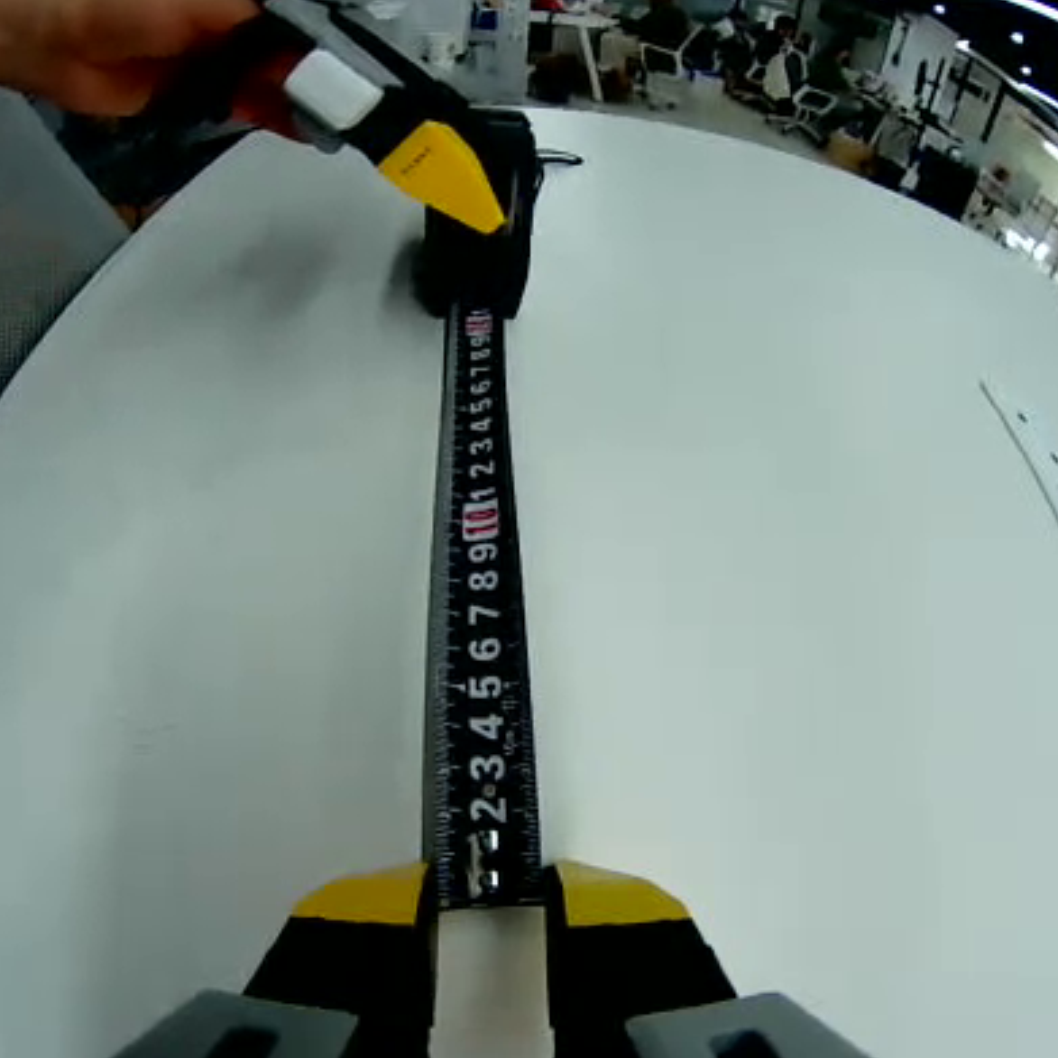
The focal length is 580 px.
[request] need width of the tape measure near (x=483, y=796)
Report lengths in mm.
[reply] I'd put it at 23 millimetres.
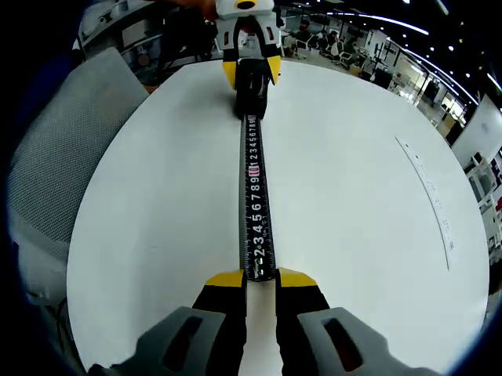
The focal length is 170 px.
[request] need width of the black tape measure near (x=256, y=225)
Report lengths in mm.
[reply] I'd put it at 24 millimetres.
